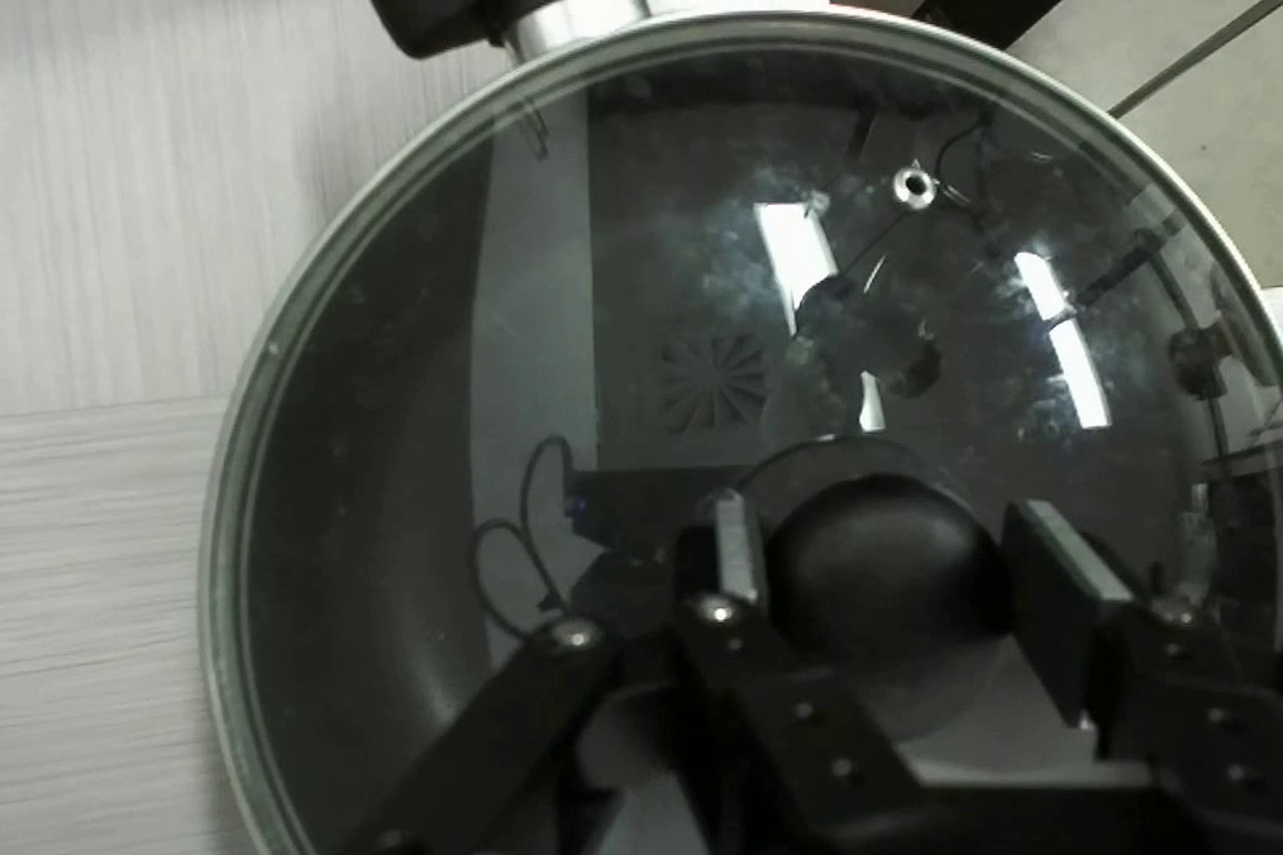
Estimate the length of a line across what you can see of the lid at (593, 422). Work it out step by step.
Actual size ~ 23.7 cm
Edge pixels: (210, 514), (1242, 267)
Apparent size = sqrt((1242 - 210)**2 + (514 - 267)**2) = 1061 px
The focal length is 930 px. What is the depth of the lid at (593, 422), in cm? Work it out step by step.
Depth = focal length * actual size / apparent size = 930 * 23.7 / 1061 = 20.8 cm
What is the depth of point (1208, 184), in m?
1.327
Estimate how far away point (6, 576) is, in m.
0.288
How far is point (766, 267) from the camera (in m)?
0.200
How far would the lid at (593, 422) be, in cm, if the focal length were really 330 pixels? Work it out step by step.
Depth = focal length * actual size / apparent size = 330 * 23.7 / 1061 = 7.4 cm
